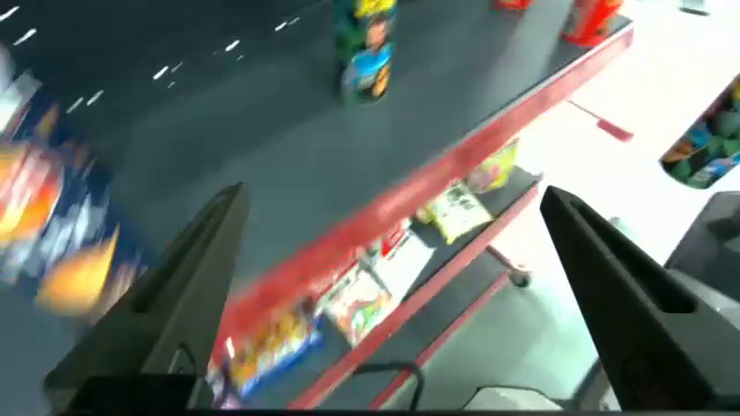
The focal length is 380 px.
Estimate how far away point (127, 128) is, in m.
0.456
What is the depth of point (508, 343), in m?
1.240
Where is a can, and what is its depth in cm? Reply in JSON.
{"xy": [363, 16], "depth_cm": 40.8}
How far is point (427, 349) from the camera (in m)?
1.118
